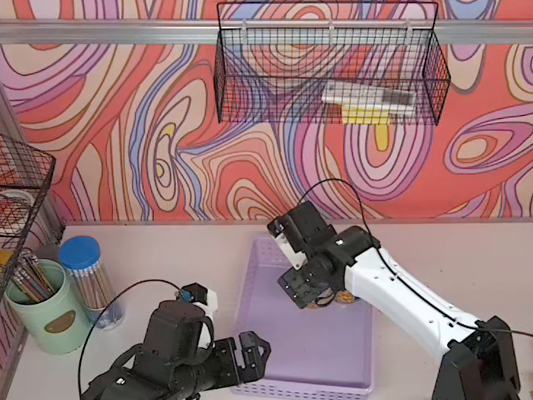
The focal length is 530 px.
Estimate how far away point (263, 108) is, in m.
1.04
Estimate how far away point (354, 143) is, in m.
1.11
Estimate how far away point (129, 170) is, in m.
1.15
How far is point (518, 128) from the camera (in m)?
1.09
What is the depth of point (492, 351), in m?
0.65
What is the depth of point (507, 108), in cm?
103.8
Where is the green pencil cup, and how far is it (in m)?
(38, 293), 0.934 m
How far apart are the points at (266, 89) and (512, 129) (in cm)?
50.8
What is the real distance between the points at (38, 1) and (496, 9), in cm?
77.0
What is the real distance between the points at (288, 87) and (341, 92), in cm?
16.4
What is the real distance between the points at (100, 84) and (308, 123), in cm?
40.5
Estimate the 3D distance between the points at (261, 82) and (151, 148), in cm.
27.6
